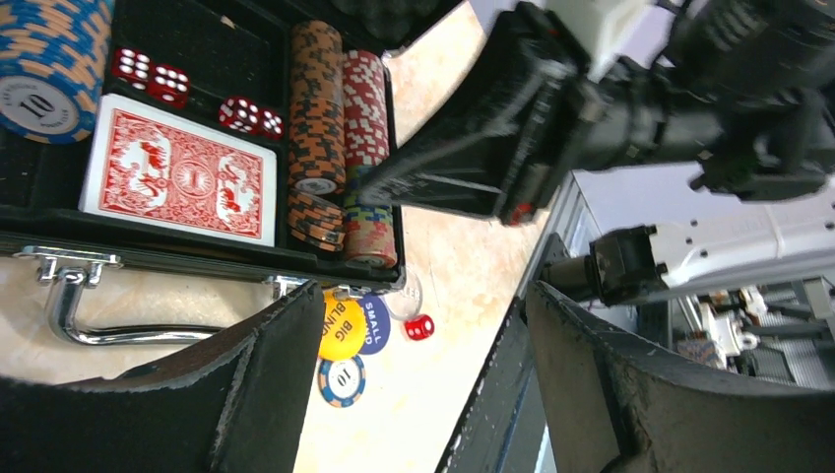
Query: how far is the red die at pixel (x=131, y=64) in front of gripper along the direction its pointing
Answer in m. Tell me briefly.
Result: Still 0.124 m.
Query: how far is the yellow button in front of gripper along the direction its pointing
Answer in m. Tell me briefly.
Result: Still 0.061 m.
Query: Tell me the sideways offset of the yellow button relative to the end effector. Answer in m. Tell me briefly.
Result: Something like 0.057 m left.
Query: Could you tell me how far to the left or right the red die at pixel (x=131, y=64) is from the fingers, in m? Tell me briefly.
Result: Roughly 0.150 m left.
